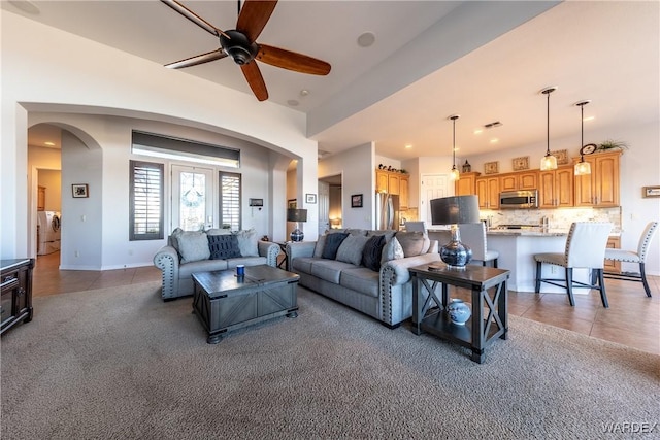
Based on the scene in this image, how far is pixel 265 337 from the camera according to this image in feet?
7.17

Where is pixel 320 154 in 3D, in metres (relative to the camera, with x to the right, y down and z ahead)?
(-0.27, -1.79, 6.61)

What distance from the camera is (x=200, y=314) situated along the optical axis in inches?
97.1

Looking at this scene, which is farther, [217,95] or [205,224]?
[205,224]

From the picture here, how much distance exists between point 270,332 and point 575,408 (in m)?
2.14

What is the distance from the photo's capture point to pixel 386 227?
609cm

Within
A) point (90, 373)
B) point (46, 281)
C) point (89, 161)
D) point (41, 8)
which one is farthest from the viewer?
point (89, 161)

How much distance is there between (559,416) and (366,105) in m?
3.87

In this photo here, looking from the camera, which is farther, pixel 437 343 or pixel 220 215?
pixel 220 215

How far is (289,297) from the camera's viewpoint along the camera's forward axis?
102 inches

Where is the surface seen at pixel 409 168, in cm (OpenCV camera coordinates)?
(238, -153, 725)

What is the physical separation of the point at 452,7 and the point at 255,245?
400 centimetres

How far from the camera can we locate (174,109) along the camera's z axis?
374cm

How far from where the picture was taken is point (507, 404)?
4.61 feet

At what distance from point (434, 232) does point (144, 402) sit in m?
4.20

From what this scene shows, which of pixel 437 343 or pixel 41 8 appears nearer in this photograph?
pixel 437 343

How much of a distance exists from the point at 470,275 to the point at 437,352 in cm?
67

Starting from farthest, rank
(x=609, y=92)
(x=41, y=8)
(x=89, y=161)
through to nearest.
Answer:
(x=89, y=161), (x=609, y=92), (x=41, y=8)

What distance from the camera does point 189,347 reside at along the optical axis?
79.6 inches

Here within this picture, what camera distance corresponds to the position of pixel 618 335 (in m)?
2.21

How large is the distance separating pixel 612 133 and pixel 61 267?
1139 cm

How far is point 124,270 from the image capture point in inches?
191

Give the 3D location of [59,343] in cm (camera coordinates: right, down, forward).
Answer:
(-229, 105, 206)
